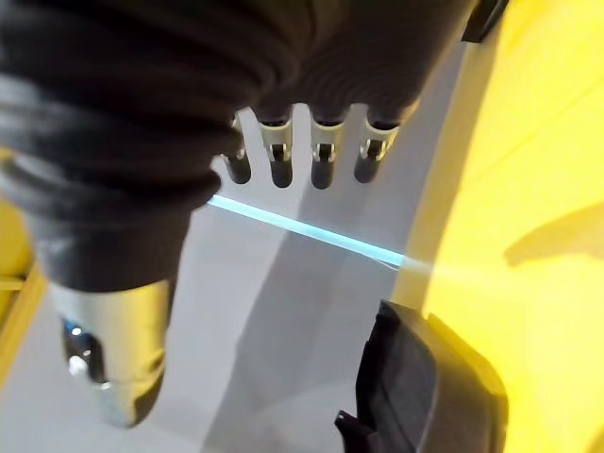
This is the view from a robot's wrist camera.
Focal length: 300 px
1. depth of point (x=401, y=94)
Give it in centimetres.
~10.4 cm.
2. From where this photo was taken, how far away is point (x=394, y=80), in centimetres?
~9.7 cm.
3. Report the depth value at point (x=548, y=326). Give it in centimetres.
~17.3 cm.
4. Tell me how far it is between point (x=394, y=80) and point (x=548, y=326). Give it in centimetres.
~17.4 cm.
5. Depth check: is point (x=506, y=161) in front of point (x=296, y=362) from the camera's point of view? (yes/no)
Yes.
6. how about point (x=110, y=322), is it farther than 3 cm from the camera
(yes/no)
Yes.
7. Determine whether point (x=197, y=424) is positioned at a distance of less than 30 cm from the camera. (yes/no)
No.
